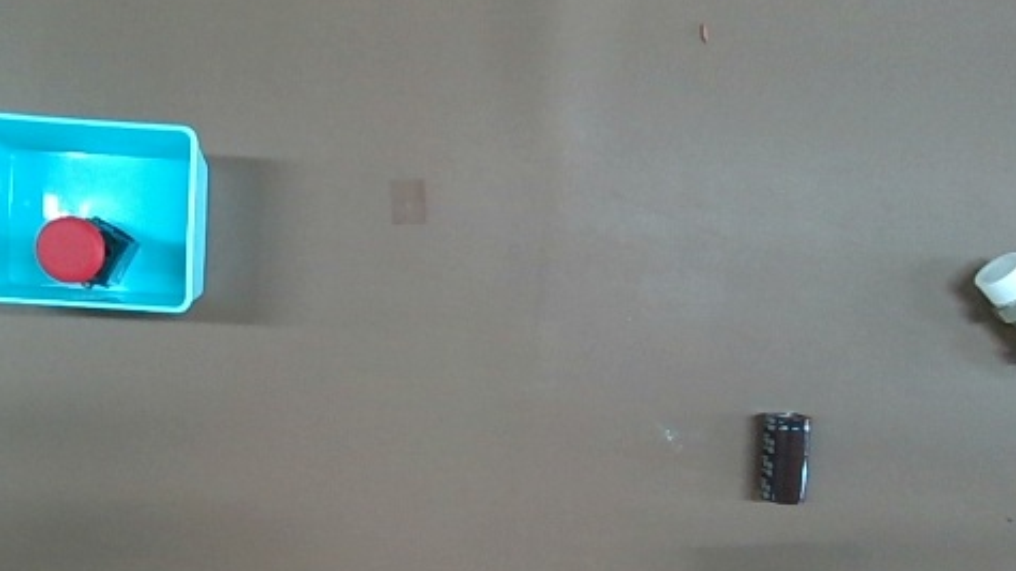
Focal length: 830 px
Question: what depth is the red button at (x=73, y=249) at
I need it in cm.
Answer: I'd estimate 47.3 centimeters.

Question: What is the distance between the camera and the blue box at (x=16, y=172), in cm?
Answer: That's 54.2 centimeters.

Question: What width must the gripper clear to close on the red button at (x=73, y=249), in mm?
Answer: I'd say 39 millimeters.

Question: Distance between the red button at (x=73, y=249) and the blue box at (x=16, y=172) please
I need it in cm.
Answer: I'd say 11.5 centimeters.

